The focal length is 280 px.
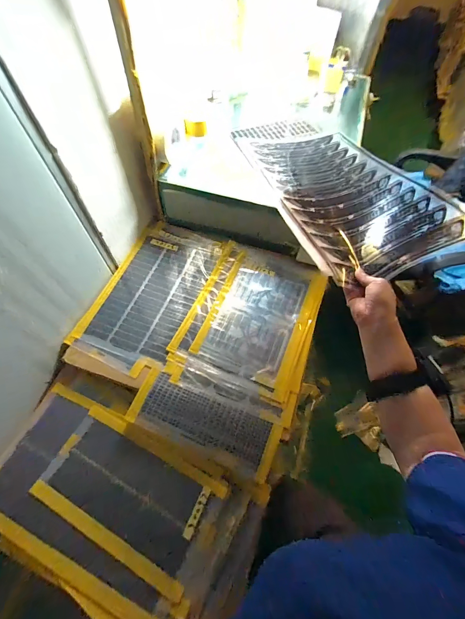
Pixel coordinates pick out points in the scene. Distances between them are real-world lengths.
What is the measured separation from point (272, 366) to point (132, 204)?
700 millimetres

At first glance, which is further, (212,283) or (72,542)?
(212,283)

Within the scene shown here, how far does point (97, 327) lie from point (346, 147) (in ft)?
2.898

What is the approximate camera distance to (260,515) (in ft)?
2.274

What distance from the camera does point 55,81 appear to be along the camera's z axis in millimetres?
577

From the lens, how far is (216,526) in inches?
26.88

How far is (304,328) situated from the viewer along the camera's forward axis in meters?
0.866

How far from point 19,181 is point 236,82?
1032 mm

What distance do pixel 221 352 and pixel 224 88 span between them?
1.134 meters

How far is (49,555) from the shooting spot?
0.601 m

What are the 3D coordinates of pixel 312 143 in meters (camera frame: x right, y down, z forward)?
(0.218, -0.458, 0.763)

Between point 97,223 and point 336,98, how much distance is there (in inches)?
46.74

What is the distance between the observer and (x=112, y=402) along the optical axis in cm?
77.9

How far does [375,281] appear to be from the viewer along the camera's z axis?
1.441 ft

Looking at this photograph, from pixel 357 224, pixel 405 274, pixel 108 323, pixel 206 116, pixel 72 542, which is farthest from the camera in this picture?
pixel 405 274

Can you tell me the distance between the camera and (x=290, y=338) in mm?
851

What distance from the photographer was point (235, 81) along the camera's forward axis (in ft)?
3.866

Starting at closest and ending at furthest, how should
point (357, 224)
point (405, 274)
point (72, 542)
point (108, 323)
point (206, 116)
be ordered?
point (357, 224)
point (72, 542)
point (108, 323)
point (206, 116)
point (405, 274)

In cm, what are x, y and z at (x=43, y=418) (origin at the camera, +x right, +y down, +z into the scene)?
(-54.3, 31.4, 78.9)

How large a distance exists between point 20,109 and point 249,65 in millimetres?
1010

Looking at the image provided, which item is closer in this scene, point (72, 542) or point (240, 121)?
point (72, 542)

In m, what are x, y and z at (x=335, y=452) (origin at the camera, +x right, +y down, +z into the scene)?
(0.450, 0.629, 1.217)
